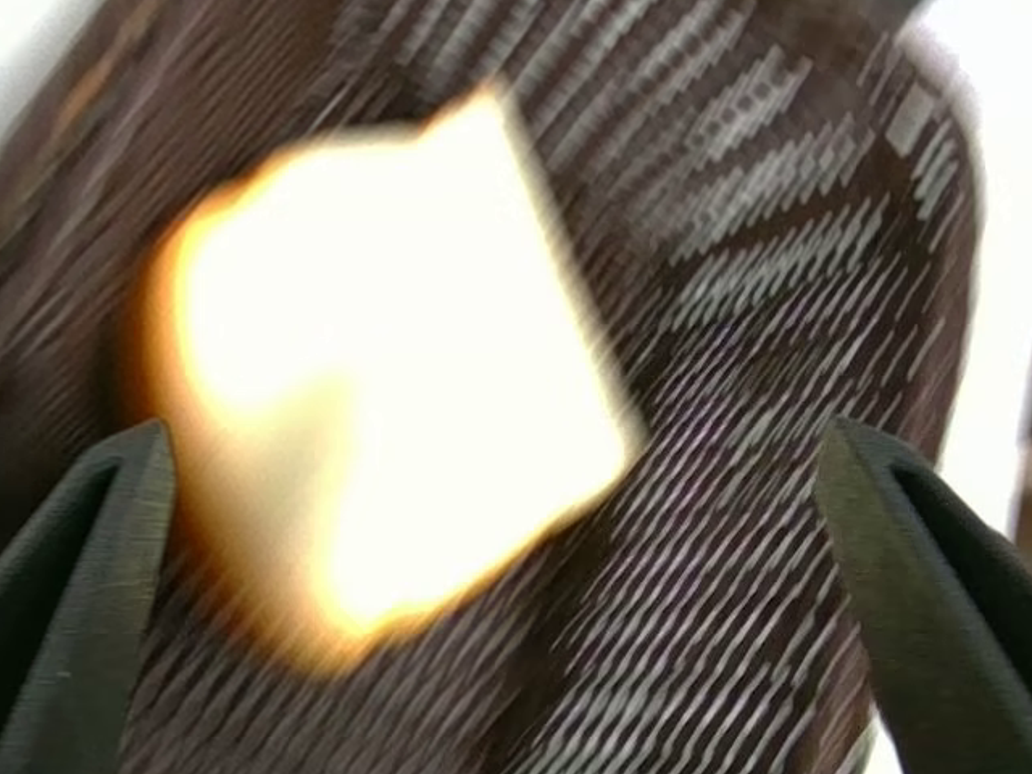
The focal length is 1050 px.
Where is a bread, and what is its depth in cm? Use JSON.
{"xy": [376, 381], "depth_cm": 24.1}
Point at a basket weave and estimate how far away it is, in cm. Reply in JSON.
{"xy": [682, 686], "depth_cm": 26.4}
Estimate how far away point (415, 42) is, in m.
0.320
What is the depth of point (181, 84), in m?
0.208
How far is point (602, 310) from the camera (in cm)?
35.0
